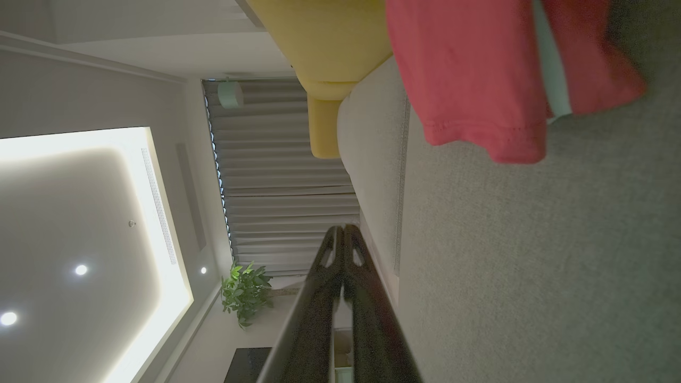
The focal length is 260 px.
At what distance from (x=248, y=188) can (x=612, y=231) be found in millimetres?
3994

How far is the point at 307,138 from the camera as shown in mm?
3594

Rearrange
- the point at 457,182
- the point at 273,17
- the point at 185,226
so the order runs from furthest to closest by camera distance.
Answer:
1. the point at 185,226
2. the point at 273,17
3. the point at 457,182

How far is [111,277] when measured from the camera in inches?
89.97

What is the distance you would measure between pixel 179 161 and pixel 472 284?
12.545 feet

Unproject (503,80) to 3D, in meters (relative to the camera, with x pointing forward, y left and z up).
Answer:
(0.107, -0.068, 0.055)

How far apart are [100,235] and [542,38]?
301.1 centimetres

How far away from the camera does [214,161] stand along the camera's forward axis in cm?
363.3

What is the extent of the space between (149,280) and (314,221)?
2161mm

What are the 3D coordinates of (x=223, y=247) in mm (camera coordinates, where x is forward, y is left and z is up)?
(4084, 1835, -543)

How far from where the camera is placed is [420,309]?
309 millimetres

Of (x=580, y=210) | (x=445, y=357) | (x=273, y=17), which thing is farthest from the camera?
(x=273, y=17)

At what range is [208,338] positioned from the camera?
3.10m

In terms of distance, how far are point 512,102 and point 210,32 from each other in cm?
193.3

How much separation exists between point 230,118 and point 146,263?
2034 mm

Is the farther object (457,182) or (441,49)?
(457,182)

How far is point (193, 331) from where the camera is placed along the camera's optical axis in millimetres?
3136

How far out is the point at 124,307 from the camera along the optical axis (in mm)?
2411

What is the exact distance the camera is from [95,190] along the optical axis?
2137 mm

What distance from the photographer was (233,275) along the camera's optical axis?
3524 mm

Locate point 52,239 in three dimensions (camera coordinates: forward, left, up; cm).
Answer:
(177.7, 206.2, -19.2)

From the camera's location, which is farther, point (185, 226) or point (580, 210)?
point (185, 226)

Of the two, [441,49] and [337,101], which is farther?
[337,101]
